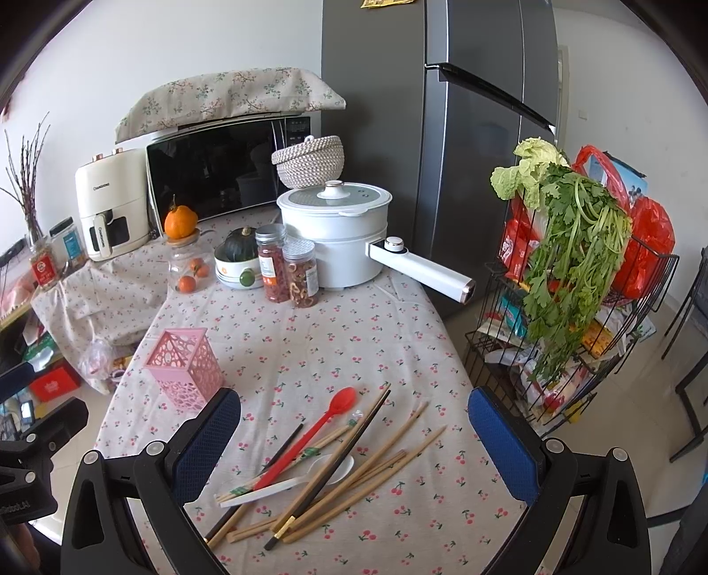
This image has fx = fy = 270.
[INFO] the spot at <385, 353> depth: 43.2 centimetres
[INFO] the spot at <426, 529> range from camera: 21.1 centimetres
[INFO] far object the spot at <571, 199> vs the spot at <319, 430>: the spot at <319, 430>
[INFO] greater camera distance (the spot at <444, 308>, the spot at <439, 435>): the spot at <444, 308>
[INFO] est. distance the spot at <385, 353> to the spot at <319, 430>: 16.7 centimetres
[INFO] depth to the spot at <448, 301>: 90.4 centimetres
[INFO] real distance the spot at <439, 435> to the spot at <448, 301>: 65.8 centimetres
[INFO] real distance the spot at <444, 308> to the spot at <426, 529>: 77.2 centimetres
